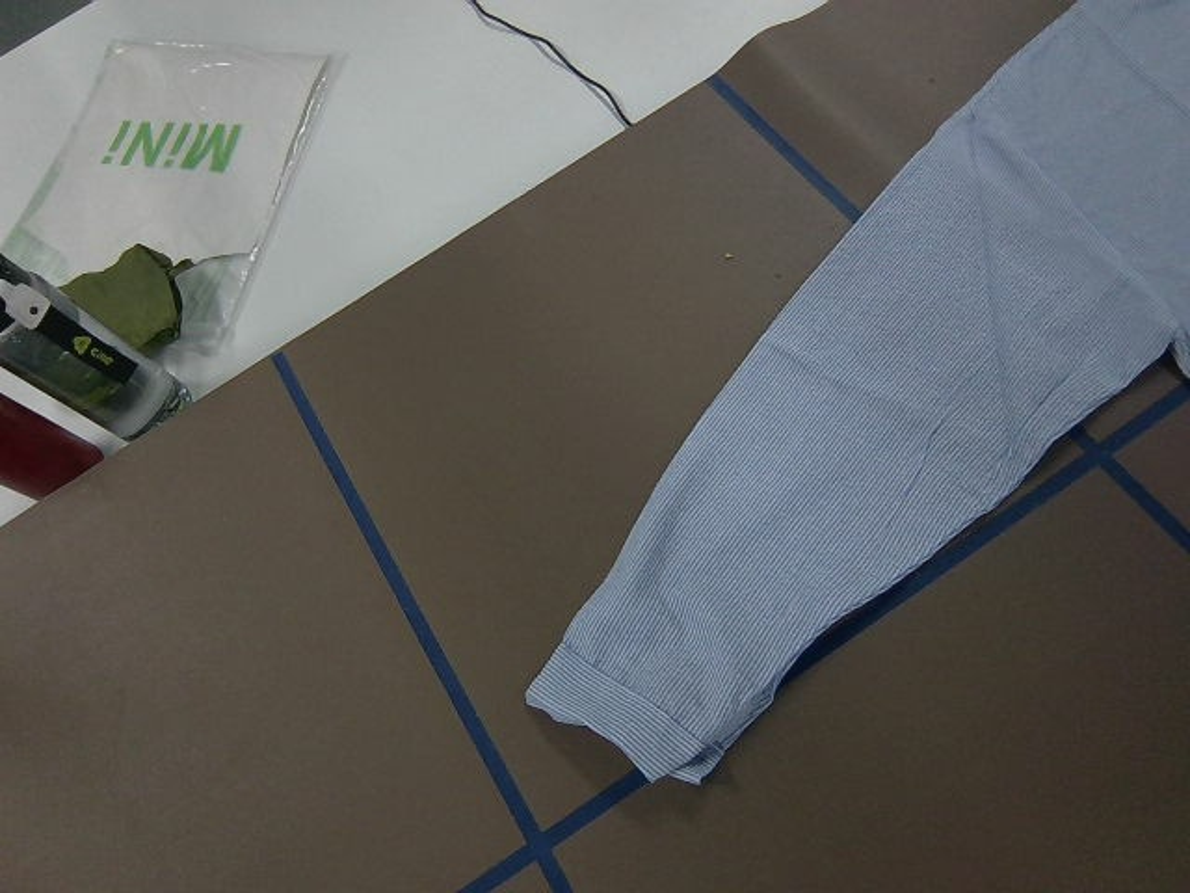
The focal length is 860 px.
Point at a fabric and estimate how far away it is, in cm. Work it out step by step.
Location: (1010, 283)
Opposite edges: (797, 296), (1011, 489)
Apparent size = sqrt((1011 - 797)**2 + (489 - 296)**2) = 288 px
Real size ~ 18.5 cm
Distance from the camera = focal length * real size / apparent size = 860 * 18.5 / 288 = 55.2 cm
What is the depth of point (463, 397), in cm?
60.9
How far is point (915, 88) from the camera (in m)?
0.644
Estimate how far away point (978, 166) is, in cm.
60.7
